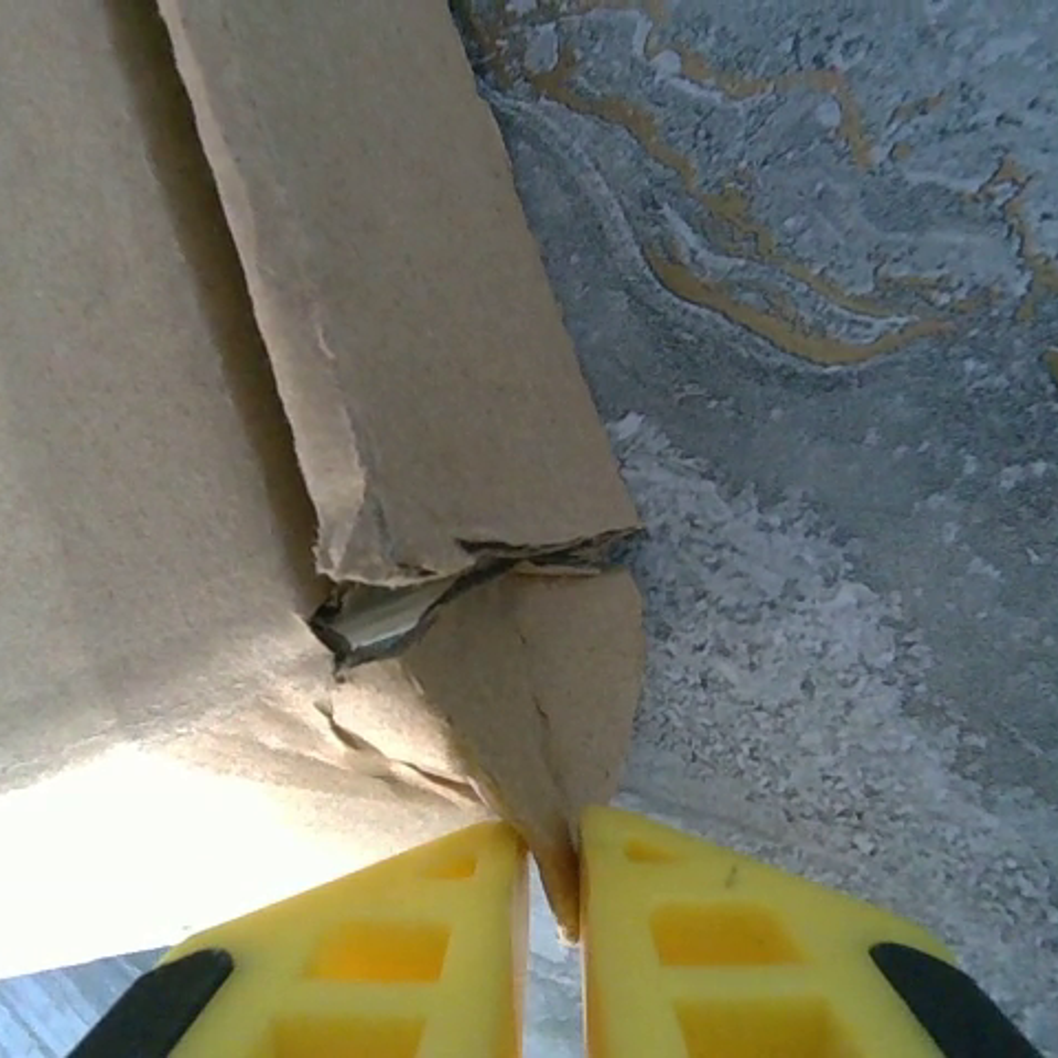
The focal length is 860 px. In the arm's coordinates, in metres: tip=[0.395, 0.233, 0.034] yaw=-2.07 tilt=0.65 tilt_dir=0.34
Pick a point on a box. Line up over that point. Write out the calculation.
Box: pixel (31, 397)
Going straight down, the gripper lands at: (552, 855)
Offset right in the picture ≈ -0.035 m
Offset up in the picture ≈ 0.049 m
Picture right, in the arm's axes = (cos(yaw), sin(yaw)) = (cos(-2.07), sin(-2.07)) = (-0.479, -0.878)
Picture up, in the arm's axes = (-sin(yaw), cos(yaw)) = (0.878, -0.479)
Move = offset right * picture right + offset up * picture up = -0.035 * (-0.479, -0.878) + 0.049 * (0.878, -0.479) = (0.060, 0.007) m
Goal = tip + move = (0.395, 0.233) + (0.060, 0.007) = (0.455, 0.240) m
Length of the move = sqrt(0.060^2 + 0.007^2) = 0.060 m
Lined up before moving (within 0.02 m)? 0.060 >= 0.02, so no
